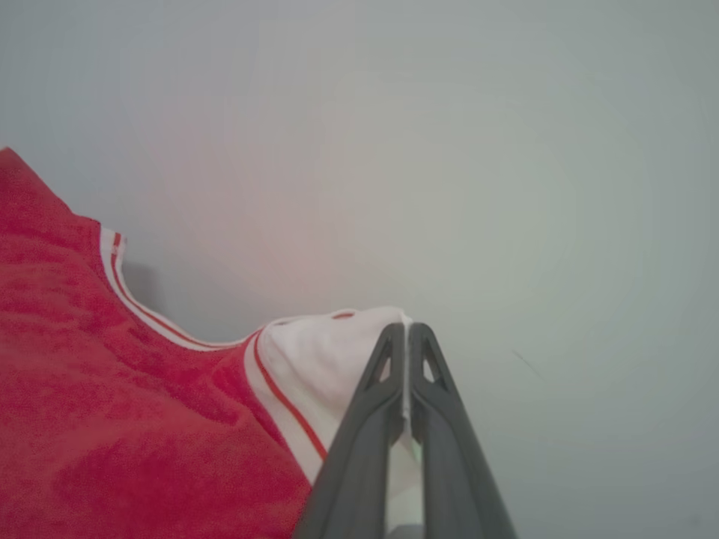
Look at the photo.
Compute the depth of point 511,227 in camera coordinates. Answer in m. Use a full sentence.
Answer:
From the lens, point 511,227 is about 0.192 meters away.
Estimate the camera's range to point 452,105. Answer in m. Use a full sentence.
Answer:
As far as I can tell, point 452,105 is 0.192 meters from the camera.
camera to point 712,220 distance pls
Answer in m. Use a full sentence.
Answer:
The camera sees point 712,220 at a depth of 0.160 meters.
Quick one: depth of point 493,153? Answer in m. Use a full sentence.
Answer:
Measured from the camera, point 493,153 is 0.184 meters away.
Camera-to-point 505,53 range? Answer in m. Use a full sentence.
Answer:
Looking through the camera, point 505,53 is about 0.188 meters away.
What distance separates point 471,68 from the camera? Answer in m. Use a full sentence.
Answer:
The camera sees point 471,68 at a depth of 0.193 meters.
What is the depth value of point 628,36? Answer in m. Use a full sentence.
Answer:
From where the picture was taken, point 628,36 is about 0.168 meters away.
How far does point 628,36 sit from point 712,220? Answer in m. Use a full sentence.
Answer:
A straight line from point 712,220 to point 628,36 would be 0.101 meters long.
